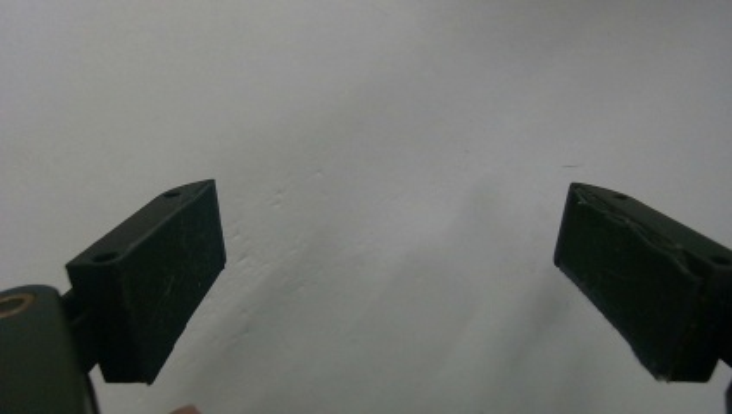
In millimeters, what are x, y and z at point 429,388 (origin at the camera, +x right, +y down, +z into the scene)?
(19, 54, 111)

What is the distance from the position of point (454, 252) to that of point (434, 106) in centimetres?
6.3

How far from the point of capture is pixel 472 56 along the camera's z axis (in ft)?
0.54

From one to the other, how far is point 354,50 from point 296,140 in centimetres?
5.3

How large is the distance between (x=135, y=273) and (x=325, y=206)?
0.08 metres

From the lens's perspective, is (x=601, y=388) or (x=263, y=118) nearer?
(x=601, y=388)

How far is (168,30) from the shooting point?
17.6cm

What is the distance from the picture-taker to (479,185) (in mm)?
138

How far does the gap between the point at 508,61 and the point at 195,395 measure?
6.81 inches

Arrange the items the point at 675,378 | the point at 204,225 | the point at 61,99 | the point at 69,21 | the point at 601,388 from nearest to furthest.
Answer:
the point at 675,378, the point at 204,225, the point at 601,388, the point at 61,99, the point at 69,21

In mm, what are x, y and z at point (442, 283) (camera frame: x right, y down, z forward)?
(25, 25, 123)

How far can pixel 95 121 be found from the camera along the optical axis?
0.15 m

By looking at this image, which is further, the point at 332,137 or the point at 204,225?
the point at 332,137

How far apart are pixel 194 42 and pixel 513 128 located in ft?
0.48

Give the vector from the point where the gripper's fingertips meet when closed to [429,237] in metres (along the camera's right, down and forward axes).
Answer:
(0.012, 0.008, 0.019)

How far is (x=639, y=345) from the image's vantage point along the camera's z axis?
7.1 cm

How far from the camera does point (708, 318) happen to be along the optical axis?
61 mm

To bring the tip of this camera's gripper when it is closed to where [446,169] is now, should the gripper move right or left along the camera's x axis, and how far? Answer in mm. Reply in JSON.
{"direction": "right", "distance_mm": 20}

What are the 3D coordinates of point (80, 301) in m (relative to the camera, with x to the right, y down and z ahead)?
(-0.047, 0.015, 0.061)

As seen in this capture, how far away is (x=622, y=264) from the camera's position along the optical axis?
0.243 ft

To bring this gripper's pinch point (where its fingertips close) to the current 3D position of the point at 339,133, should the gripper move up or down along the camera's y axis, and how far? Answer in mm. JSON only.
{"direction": "up", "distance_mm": 31}

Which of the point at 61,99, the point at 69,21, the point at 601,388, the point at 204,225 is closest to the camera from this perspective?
the point at 204,225

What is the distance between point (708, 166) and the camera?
5.49 inches

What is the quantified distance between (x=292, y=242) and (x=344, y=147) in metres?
0.04

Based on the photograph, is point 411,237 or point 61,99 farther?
point 61,99

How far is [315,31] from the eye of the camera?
0.568ft

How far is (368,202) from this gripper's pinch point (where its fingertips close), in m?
0.03
